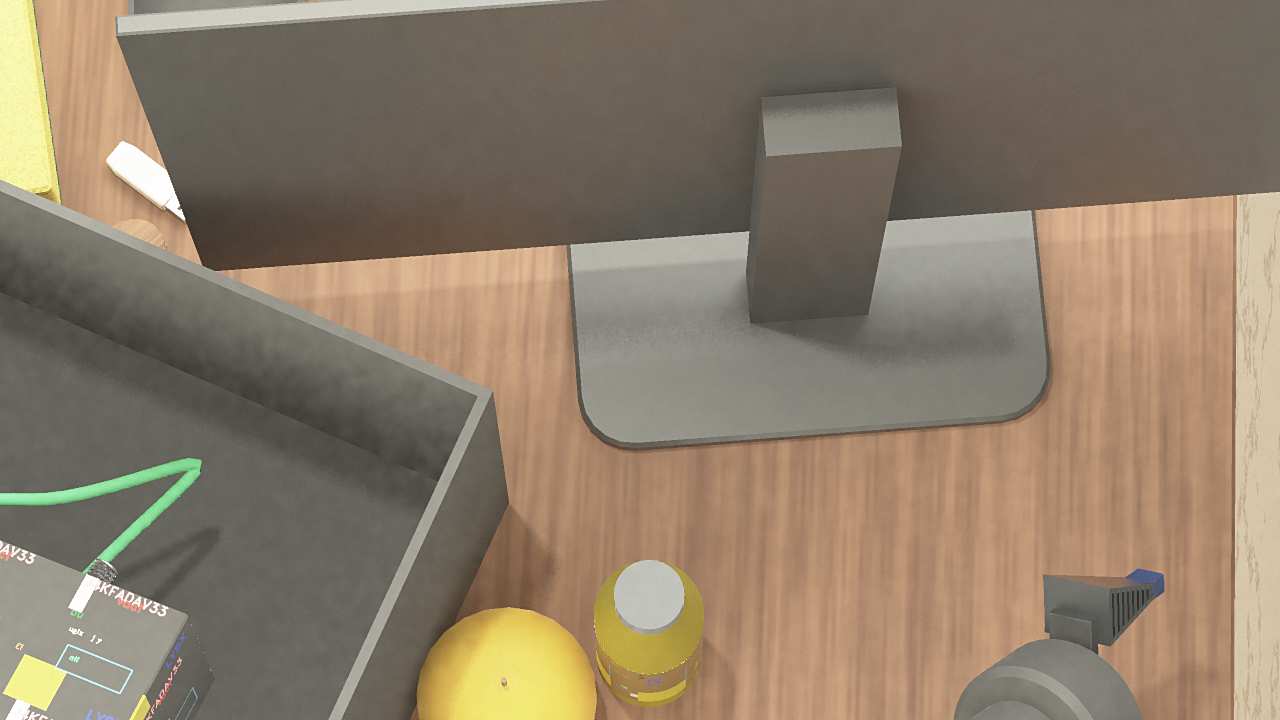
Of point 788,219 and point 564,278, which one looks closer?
point 788,219

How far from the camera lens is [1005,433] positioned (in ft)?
6.575

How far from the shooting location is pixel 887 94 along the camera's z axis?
5.745 ft

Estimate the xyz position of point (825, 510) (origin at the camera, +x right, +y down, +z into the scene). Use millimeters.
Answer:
(86, 70, 1995)

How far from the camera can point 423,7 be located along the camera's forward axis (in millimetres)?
1621

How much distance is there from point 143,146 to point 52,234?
0.202 metres

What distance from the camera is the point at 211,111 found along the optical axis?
171.8 centimetres

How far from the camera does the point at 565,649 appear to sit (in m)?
1.917

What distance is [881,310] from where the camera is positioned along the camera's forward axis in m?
2.008

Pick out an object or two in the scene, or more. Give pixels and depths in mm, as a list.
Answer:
- bottle (648,632): 1840 mm

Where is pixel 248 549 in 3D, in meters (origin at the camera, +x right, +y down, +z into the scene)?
(-0.180, 0.087, 1.988)

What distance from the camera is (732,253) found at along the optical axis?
201.5 cm

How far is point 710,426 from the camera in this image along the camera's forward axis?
199.5cm

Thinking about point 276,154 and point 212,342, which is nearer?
point 276,154

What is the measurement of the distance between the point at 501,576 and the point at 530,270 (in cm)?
14.6

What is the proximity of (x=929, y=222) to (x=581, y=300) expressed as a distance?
0.167 metres

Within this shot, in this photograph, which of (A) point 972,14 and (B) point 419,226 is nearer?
(A) point 972,14

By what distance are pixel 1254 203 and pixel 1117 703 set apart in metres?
0.767
